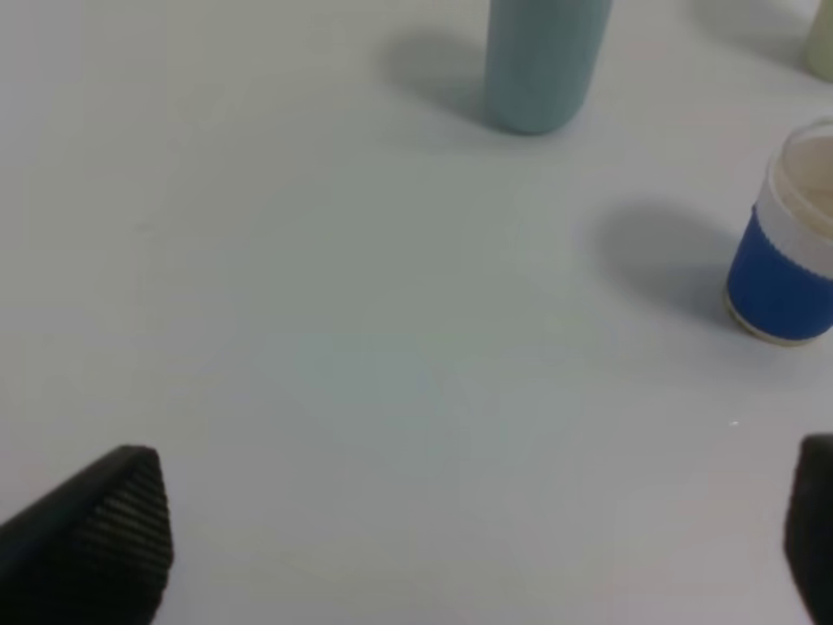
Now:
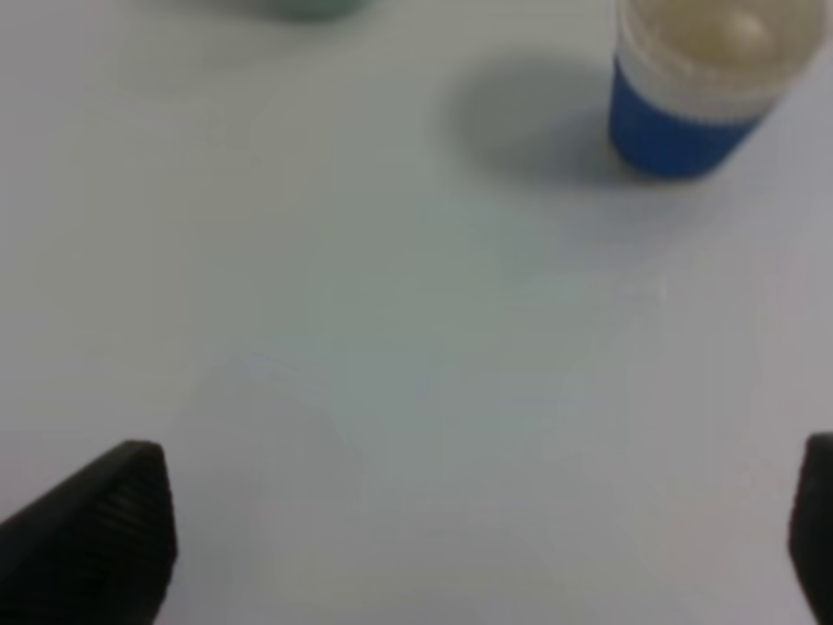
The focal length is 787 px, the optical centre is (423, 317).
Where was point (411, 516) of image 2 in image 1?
[487, 494]
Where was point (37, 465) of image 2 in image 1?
[211, 366]
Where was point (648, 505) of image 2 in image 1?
[688, 550]
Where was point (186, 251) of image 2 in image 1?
[368, 262]
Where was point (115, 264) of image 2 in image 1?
[314, 255]
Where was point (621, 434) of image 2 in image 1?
[677, 490]
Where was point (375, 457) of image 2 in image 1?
[470, 443]
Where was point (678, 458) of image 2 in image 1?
[722, 524]
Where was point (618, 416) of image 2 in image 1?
[679, 477]
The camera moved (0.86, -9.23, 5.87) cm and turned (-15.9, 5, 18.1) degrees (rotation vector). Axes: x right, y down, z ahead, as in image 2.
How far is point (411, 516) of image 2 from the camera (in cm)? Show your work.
In image 1: (487, 494)
Lens distortion: small
Corrected for the turn = (487, 494) rotated by (15.9, -5, -18.1) degrees = (435, 259)
Shift in y = 259 − 516 = -257 px
Pixels from centre = 259 − 317 = -58 px
Depth = (focal length × move down − pixels from centre × move ahead) / shift = (787 × (-9.23) − (-58) × 5.87) / (-257) = (-7264.01 − (-340.46)) / (-257) = -6923.55 / (-257) = 26.9 cm
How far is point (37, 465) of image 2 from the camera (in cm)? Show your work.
In image 1: (211, 366)
Lens distortion: small
Corrected for the turn = (211, 366) rotated by (15.9, -5, -18.1) degrees = (126, 225)
Shift in y = 225 − 465 = -240 px
Pixels from centre = 225 − 317 = -92 px
Depth = (focal length × move down − pixels from centre × move ahead) / shift = (787 × (-9.23) − (-92) × 5.87) / (-240) = (-7264.01 − (-540.04)) / (-240) = -6723.97 / (-240) = 28.0 cm
